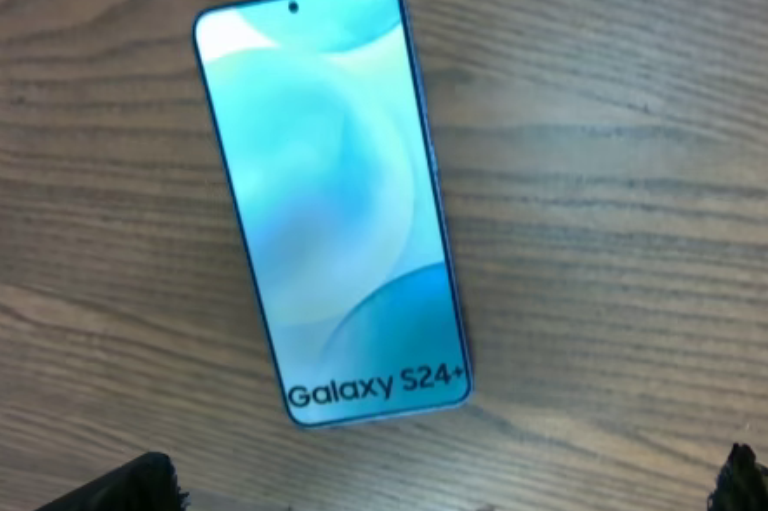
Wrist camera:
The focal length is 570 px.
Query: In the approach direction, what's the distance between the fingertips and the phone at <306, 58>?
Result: Approx. 138 mm.
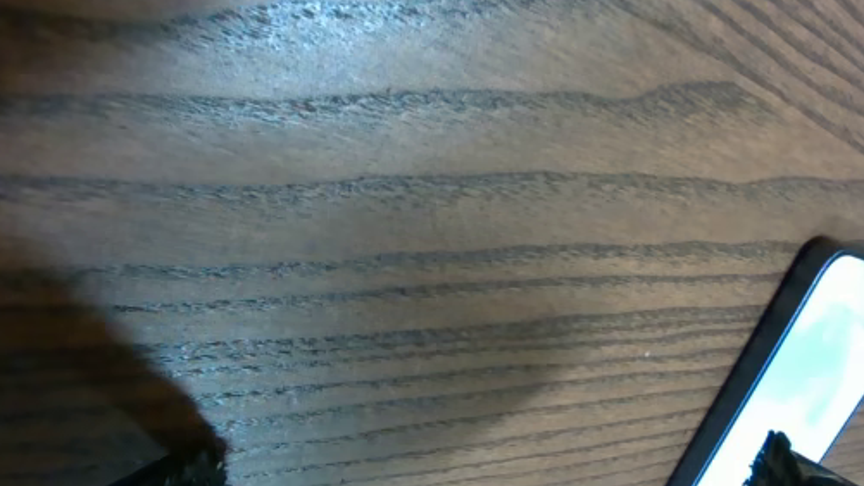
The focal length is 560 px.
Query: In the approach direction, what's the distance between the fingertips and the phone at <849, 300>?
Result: Approx. 73 mm.
